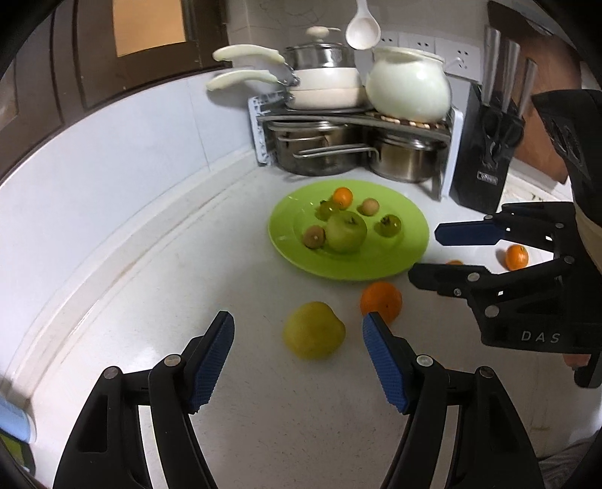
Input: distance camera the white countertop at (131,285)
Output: 27.8 centimetres
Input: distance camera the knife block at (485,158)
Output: 27.1 centimetres
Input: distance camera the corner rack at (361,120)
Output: 32.9 centimetres
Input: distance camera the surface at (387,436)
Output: 13.4 centimetres
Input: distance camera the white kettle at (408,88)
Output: 25.2 centimetres
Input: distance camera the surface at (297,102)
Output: 37.2 centimetres
